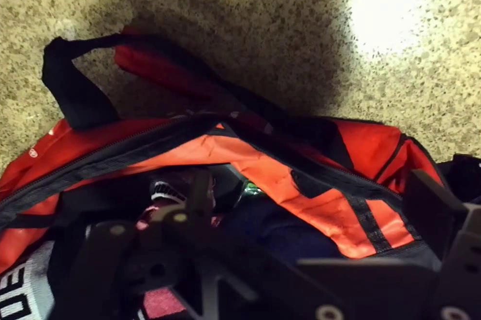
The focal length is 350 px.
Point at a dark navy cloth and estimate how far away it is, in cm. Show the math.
Position in the image: (280, 228)
Edges: (233, 209), (334, 257)
Size in pixels = √((334 - 233)² + (257 - 209)²) = 112 px
True size ≈ 10.2 cm
Depth = focal length × true size / size in pixels = 350 × 10.2 / 112 = 31.9 cm
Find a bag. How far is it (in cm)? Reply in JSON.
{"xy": [369, 146], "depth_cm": 31.9}
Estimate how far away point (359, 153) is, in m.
0.318
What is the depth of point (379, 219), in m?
0.298
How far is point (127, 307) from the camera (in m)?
0.098
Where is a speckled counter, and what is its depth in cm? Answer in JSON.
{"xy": [478, 89], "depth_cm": 34.1}
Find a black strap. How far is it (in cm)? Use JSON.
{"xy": [77, 93], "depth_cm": 25.8}
